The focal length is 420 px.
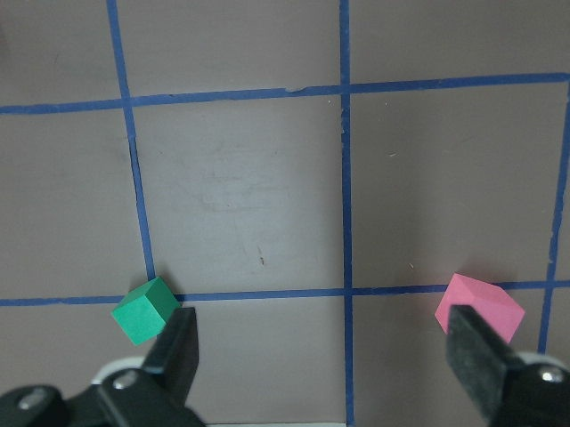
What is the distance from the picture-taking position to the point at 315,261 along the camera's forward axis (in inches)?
19.58

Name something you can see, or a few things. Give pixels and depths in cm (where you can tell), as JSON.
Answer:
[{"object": "pink cube", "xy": [480, 307]}, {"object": "green cube", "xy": [143, 308], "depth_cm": 46.0}]

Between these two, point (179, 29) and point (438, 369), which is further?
point (438, 369)

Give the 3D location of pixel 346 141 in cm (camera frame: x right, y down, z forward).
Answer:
(6.0, -7.8, 46.0)

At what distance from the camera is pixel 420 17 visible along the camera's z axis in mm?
425

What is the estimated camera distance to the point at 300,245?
49.3 centimetres

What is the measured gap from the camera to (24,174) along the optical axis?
481 millimetres

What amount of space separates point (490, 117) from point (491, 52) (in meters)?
0.066

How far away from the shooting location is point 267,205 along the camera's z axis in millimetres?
482

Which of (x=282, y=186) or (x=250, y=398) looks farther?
(x=250, y=398)

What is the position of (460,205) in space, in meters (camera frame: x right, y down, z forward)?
(0.191, -0.008, 0.474)

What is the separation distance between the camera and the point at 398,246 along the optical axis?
0.489 meters

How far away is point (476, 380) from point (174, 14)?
43.9 cm

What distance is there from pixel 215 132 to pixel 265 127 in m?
0.057

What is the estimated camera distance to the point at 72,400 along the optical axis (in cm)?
10.0

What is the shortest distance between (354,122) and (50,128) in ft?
1.113

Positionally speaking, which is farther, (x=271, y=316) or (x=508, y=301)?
(x=271, y=316)

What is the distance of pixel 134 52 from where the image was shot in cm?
44.3
